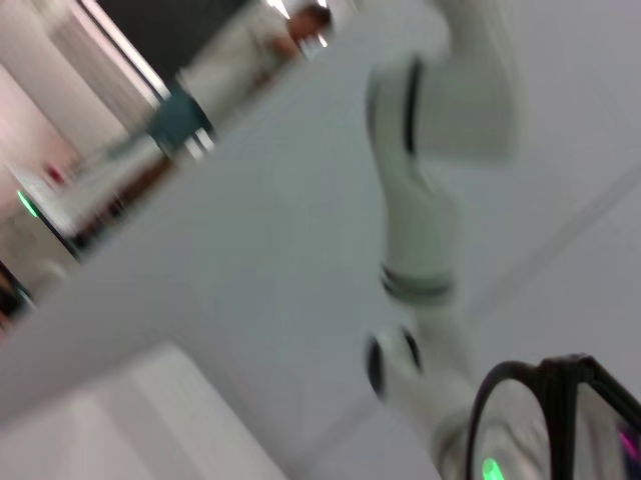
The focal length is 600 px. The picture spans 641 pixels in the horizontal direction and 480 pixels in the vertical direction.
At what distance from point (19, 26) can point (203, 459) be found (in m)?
4.121

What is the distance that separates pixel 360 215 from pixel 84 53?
370.9cm

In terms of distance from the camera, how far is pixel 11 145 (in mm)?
3381

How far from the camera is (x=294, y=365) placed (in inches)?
30.50

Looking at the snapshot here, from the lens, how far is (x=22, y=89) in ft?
12.833

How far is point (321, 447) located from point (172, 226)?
34.4 cm

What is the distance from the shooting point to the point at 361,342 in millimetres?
763

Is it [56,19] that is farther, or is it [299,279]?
[56,19]

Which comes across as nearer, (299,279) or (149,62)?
(299,279)

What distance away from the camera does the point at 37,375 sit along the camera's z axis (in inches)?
32.94

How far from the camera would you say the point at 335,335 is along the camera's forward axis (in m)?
0.768

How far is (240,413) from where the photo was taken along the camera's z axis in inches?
30.81

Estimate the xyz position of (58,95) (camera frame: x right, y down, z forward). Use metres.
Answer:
(-1.712, -0.937, 3.897)

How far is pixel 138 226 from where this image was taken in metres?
0.816

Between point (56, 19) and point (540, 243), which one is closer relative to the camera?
point (540, 243)

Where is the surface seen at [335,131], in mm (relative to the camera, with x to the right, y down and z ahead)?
(9, -142, 776)

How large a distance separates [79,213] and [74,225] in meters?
0.051

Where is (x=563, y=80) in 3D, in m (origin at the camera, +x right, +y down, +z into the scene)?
(0.284, -0.196, 0.739)

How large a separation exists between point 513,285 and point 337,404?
0.263 metres

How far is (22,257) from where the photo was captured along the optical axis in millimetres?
2343

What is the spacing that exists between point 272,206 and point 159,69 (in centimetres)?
342.7
